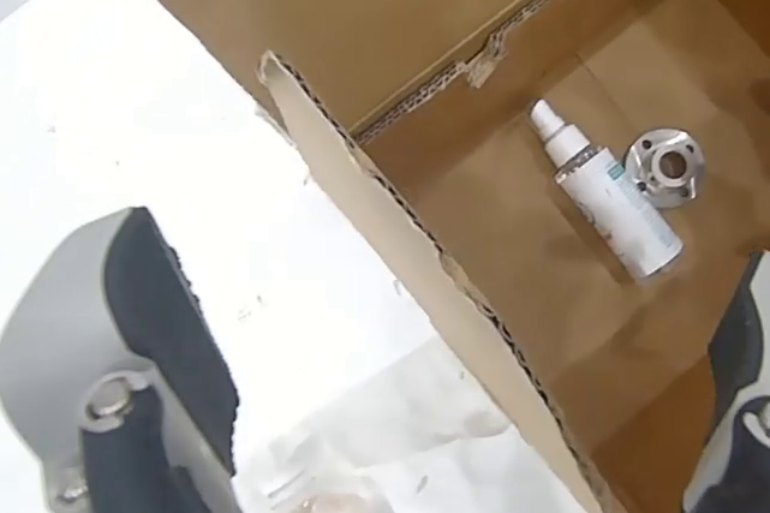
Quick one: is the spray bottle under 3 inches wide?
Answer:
yes
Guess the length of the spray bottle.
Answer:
close to 5.3 inches
